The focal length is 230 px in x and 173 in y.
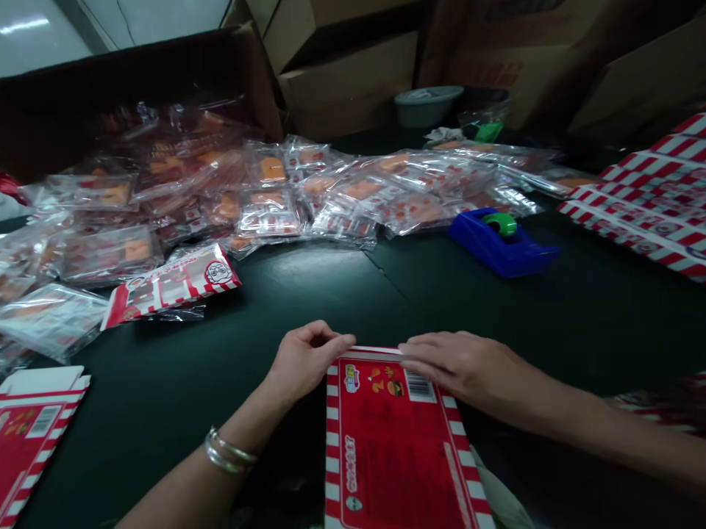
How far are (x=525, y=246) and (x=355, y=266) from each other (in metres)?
0.240

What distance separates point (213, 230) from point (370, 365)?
0.500 m

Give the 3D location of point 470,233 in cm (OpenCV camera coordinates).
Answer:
(19.0, -7.1, 46.6)

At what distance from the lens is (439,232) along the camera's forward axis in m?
0.517

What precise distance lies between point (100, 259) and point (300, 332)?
0.505 meters

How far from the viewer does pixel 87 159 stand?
0.478 meters

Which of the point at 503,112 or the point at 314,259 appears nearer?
the point at 314,259

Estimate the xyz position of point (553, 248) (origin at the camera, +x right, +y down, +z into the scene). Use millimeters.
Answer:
(264, -29, 409)

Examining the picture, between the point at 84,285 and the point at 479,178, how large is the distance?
0.912 meters

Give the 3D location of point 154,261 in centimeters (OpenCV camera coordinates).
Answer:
(-43.0, -0.9, 41.4)

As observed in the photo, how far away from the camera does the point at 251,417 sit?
0.195m

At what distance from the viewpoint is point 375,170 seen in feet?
1.898

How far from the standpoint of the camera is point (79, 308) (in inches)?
12.75

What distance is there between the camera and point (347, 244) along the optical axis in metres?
0.492

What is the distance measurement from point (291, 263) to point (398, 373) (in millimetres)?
292

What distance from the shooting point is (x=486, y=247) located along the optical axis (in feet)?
1.468

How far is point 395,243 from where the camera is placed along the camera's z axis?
19.48 inches

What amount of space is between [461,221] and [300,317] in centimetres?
35.8

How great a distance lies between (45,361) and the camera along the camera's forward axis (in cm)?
26.1
